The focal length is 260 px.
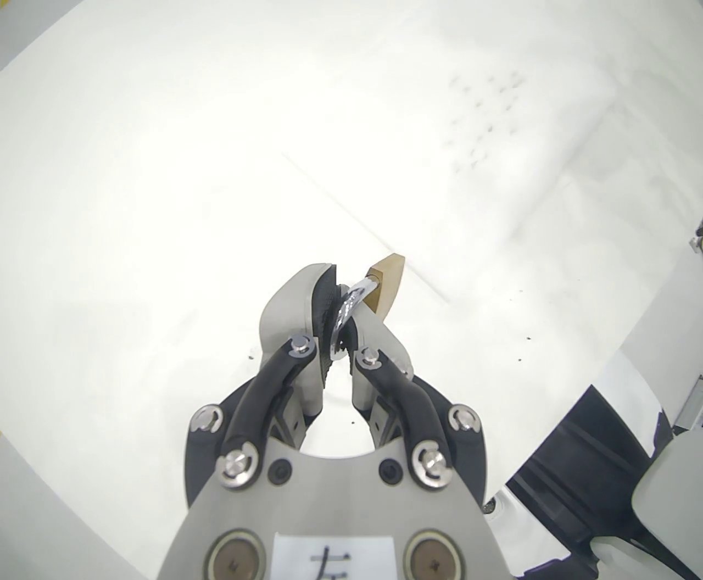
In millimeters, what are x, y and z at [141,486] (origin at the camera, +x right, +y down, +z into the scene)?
(-164, 160, 200)

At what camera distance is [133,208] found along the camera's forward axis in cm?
19.9

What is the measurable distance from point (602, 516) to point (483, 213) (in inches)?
33.03

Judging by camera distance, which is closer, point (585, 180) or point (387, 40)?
point (387, 40)

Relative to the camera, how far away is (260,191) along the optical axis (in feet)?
0.690

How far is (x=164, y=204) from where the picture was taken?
7.96 inches

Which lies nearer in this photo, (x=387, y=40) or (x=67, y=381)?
(x=67, y=381)

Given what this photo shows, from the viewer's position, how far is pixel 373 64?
0.724 ft

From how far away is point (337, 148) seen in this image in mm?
217

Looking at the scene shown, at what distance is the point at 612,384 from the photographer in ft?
1.992

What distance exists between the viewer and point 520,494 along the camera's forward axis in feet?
2.034

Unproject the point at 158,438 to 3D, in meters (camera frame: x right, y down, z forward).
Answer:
(-0.147, 0.118, 0.202)

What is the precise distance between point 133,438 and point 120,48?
32.4cm

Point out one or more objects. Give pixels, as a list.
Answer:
- silver shackle [352,300]
- brass padlock [388,282]

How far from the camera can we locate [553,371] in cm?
24.5

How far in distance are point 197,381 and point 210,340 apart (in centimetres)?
3.5

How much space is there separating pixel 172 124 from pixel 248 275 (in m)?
0.136

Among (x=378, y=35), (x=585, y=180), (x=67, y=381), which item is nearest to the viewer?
(x=67, y=381)
